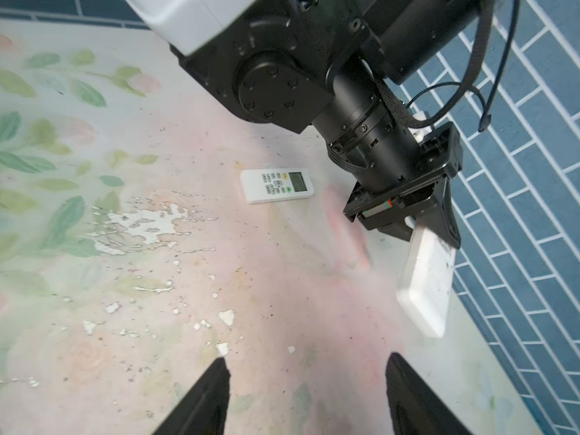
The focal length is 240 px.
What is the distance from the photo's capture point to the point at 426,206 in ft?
0.621

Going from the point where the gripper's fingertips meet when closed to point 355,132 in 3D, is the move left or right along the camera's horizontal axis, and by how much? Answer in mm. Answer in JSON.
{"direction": "right", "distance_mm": 46}

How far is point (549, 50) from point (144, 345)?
667 millimetres

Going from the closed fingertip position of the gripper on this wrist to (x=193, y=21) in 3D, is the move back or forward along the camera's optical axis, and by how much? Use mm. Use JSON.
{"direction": "forward", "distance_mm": 19}

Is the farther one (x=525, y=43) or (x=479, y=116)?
(x=479, y=116)

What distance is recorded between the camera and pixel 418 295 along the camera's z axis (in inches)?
6.96

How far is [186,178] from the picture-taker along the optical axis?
38.5 cm

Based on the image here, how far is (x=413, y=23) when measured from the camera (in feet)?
0.468

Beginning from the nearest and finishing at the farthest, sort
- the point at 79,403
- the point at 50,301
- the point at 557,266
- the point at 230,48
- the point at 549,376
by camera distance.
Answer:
1. the point at 230,48
2. the point at 79,403
3. the point at 50,301
4. the point at 557,266
5. the point at 549,376

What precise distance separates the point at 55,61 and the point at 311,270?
1.541 ft

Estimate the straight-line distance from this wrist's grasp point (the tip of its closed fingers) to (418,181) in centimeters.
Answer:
15.3

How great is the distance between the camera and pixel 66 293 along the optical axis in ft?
0.904

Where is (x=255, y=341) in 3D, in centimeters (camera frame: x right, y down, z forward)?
(-4.6, 15.8, 32.9)

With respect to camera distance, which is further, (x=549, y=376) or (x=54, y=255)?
(x=549, y=376)

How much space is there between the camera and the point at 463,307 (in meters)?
0.529

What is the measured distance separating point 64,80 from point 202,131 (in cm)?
18.2

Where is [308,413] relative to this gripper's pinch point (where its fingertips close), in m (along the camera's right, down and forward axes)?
(0.021, 0.191, 0.225)

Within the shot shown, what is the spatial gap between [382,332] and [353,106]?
37.3 centimetres

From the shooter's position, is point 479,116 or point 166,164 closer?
point 166,164

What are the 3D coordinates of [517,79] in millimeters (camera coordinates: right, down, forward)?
(374, -212, 388)

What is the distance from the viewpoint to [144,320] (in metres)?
0.291

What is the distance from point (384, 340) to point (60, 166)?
52.3cm

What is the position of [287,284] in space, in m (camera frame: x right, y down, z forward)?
(-0.002, 0.099, 0.381)

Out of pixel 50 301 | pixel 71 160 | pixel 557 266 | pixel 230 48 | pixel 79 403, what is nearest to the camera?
pixel 230 48

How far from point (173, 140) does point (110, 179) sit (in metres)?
0.104

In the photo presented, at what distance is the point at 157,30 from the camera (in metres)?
0.115

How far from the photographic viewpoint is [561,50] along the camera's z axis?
344 mm
